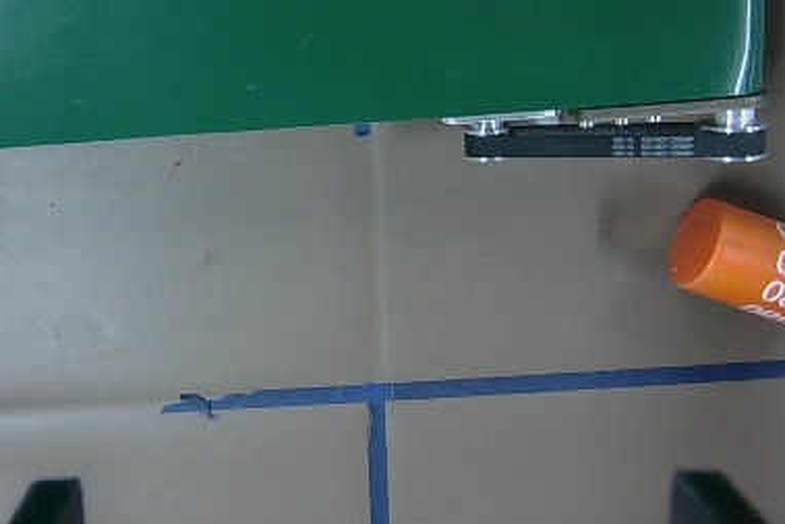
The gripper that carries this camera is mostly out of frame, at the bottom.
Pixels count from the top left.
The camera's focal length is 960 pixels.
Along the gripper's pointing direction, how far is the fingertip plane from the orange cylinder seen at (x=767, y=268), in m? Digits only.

0.288

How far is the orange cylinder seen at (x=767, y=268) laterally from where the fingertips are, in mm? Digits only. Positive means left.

-207

